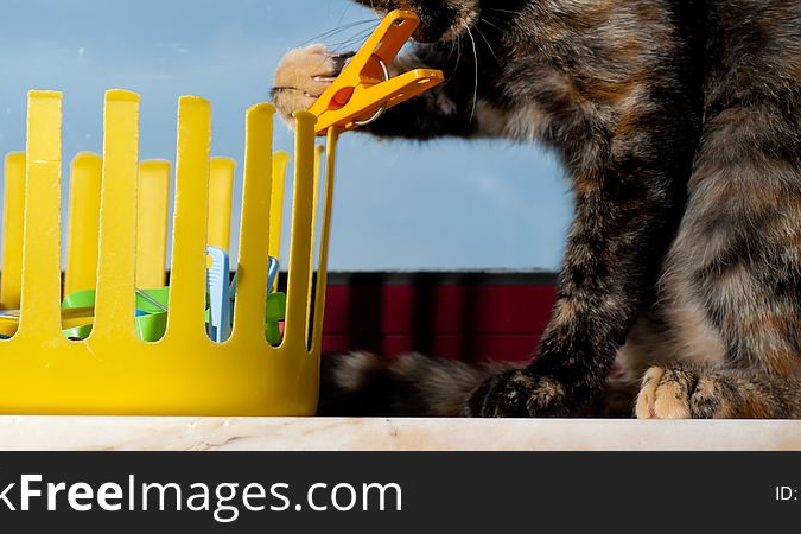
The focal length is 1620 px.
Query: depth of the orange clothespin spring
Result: Looks like 0.736 m.
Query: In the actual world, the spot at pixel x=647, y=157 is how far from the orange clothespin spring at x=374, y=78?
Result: They're about 0.147 m apart.
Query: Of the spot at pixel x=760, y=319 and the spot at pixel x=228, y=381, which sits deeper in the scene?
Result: the spot at pixel x=760, y=319
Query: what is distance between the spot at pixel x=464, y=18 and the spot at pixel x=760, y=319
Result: Straight line: 0.204 m.
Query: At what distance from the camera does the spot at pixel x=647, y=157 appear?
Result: Around 0.789 m.
